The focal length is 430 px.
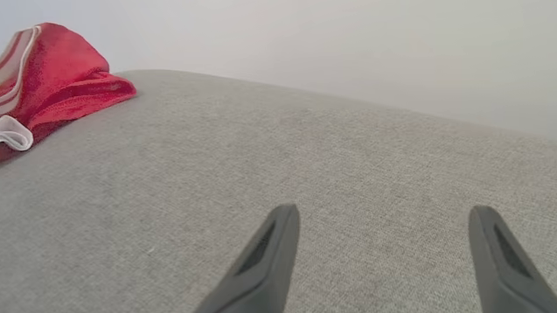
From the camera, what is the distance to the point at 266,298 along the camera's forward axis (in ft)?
0.301

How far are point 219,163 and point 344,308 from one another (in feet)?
0.475

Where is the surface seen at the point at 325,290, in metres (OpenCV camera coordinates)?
(0.020, 0.056, 0.184)

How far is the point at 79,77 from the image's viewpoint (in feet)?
1.456

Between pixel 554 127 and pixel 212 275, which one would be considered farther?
pixel 554 127

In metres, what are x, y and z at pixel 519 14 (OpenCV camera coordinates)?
(0.222, -0.133, 0.364)

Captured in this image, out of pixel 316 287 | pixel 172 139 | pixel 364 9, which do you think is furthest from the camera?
pixel 364 9

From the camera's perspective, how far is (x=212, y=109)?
1.225 ft

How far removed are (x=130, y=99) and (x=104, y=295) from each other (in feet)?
0.827

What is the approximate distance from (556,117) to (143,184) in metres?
0.373

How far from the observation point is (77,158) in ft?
1.131

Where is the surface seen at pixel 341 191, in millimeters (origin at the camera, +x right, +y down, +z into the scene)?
(34, 19, 238)

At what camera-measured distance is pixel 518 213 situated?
0.192 m

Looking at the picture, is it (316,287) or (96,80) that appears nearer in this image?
(316,287)

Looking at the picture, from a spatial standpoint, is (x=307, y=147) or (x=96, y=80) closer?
(x=307, y=147)

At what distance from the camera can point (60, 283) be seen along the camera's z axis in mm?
233

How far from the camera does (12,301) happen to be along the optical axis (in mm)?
233

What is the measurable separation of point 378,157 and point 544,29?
0.774 ft

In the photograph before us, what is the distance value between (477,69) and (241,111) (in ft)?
0.821

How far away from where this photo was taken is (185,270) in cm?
21.6

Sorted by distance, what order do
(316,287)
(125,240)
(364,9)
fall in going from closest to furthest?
(316,287) → (125,240) → (364,9)

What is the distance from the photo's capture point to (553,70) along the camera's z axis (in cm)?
36.6
